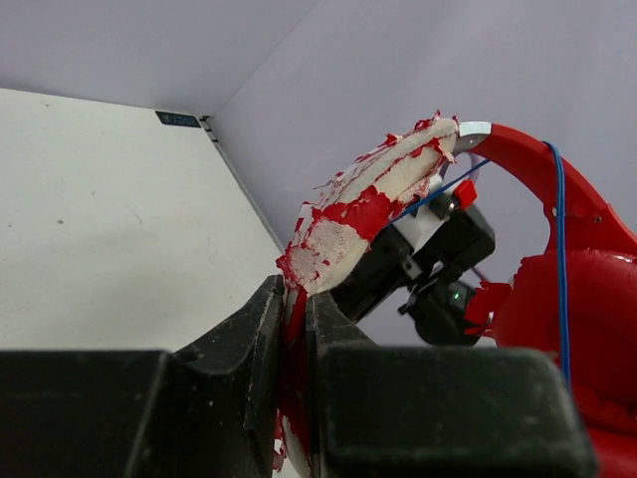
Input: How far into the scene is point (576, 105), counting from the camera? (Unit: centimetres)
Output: Its depth is about 59.6 cm.
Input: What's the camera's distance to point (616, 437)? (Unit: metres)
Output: Close to 0.152 m.
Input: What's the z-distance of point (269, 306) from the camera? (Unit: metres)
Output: That's 0.111 m.
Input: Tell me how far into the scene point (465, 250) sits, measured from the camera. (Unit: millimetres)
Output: Close to 374 mm.
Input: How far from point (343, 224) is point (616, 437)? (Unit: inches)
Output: Looks like 5.4 in.
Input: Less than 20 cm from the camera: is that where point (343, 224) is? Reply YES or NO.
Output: YES.
